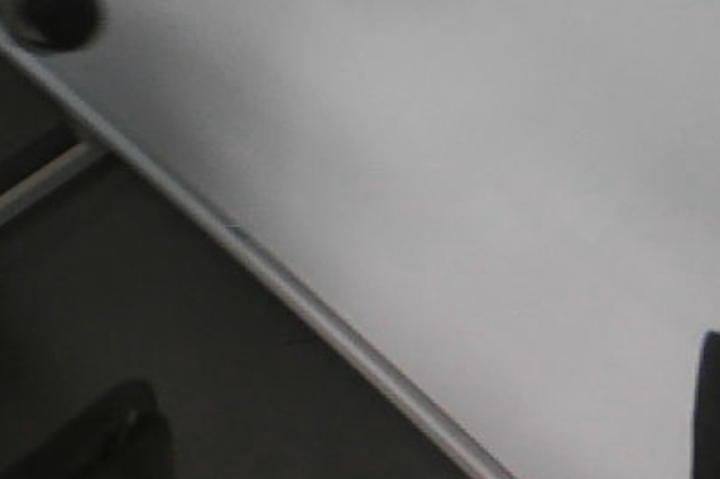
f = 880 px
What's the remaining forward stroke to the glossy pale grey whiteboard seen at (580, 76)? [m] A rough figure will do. 0.24
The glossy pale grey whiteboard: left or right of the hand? right
